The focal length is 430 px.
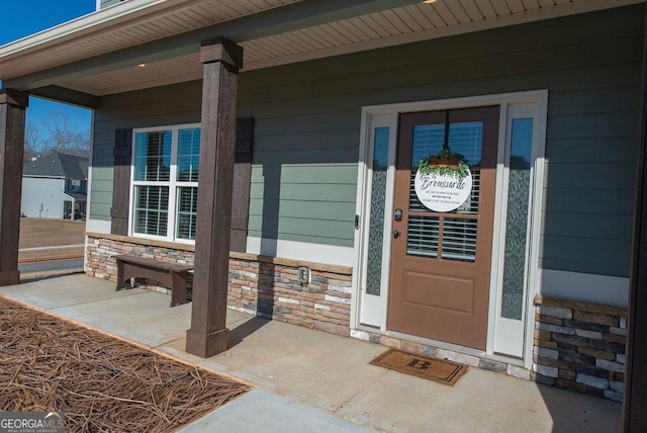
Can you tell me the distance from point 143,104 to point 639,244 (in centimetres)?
531

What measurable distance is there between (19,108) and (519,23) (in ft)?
17.6

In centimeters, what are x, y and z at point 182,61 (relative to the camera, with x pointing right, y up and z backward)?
(-143, 157, -438)

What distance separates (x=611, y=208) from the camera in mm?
2771

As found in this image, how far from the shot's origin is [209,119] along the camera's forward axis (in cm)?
316

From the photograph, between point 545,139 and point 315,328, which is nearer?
point 545,139

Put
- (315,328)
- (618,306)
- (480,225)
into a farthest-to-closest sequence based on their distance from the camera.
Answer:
1. (315,328)
2. (480,225)
3. (618,306)

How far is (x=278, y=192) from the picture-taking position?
427cm

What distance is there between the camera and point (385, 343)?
11.7 feet

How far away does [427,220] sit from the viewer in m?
3.49

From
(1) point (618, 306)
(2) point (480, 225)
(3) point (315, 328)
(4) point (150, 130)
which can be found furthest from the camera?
(4) point (150, 130)

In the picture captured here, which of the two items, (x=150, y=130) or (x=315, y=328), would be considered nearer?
(x=315, y=328)

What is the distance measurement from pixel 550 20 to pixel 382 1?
1.26 m

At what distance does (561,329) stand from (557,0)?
7.04 ft

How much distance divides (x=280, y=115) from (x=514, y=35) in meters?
2.15

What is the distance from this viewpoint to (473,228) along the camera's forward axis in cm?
330

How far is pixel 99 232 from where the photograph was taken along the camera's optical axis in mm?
5953

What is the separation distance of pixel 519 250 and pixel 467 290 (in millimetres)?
479

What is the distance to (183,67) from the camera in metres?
4.59

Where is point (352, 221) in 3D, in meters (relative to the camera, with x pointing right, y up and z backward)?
(0.25, -0.04, -3.80)

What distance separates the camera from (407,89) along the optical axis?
3.53m

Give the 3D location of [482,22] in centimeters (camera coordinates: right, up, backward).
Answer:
(116, 140, -314)
